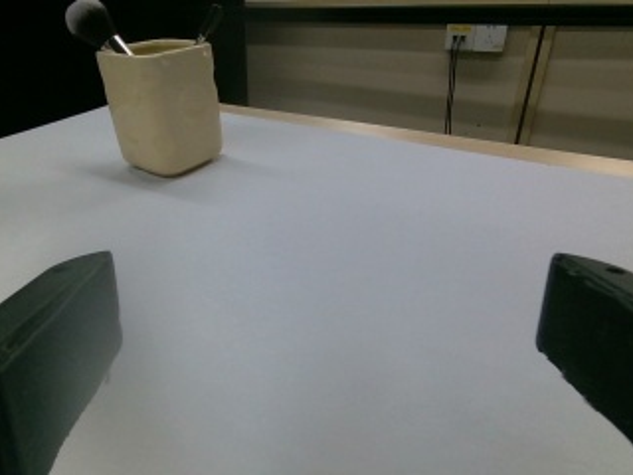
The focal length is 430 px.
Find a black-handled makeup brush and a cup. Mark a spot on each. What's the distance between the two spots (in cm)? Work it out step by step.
Black-handled makeup brush: pixel (95, 32), depth ≈ 36.5 cm
Cup: pixel (161, 95), depth ≈ 35.8 cm
Gap across the image ≈ 8.1 cm
Depth gap = 36.5 − 35.8 = 0.7 cm
Total distance = √(gap across the image² + depth gap²) = √(8.1² + 0.7²) = 8.1 cm
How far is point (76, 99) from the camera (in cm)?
93.8
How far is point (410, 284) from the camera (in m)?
0.253
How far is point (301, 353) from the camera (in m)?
0.213
